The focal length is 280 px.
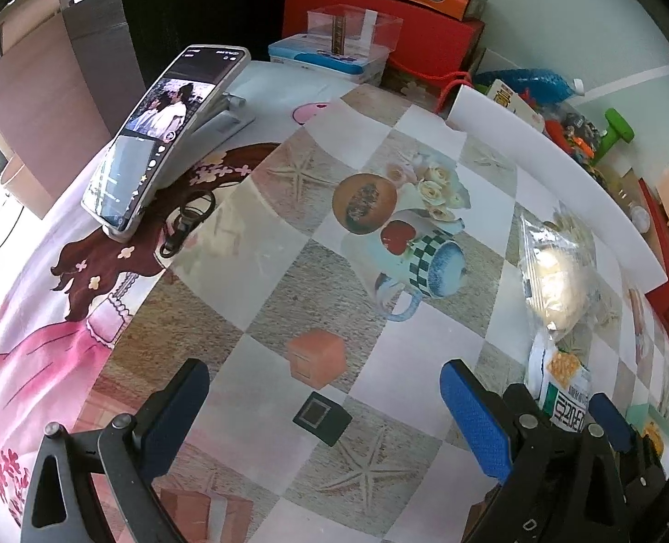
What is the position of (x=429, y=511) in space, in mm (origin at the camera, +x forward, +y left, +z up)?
(108, -56, -133)

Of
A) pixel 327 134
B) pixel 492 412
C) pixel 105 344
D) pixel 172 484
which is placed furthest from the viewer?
pixel 327 134

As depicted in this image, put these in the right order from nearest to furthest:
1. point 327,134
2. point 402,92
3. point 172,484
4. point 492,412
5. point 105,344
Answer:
point 492,412
point 172,484
point 105,344
point 327,134
point 402,92

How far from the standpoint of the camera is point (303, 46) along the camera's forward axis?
292 millimetres

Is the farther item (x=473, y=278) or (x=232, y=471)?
(x=473, y=278)

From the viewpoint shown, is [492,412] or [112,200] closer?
[492,412]

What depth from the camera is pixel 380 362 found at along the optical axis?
143 millimetres

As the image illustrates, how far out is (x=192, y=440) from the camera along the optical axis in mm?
110

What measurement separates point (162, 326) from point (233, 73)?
0.174 m

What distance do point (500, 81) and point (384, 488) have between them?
0.482 metres

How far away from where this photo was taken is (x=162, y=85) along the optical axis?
157 mm

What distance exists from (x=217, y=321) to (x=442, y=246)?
0.145m

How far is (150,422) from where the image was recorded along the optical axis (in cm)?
6.0

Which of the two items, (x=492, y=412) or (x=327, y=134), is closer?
(x=492, y=412)

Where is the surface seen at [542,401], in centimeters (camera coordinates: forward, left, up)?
(12.0, -12.4, -7.5)

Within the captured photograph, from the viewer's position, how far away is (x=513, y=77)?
1.103ft

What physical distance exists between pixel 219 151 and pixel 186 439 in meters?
0.198

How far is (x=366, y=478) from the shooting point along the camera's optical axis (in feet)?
0.380

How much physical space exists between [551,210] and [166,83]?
0.361m

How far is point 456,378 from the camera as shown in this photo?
0.311 ft

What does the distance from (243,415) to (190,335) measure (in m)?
0.048

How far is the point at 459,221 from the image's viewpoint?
7.42 inches

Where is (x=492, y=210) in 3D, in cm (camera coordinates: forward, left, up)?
(19.8, -12.7, 5.0)
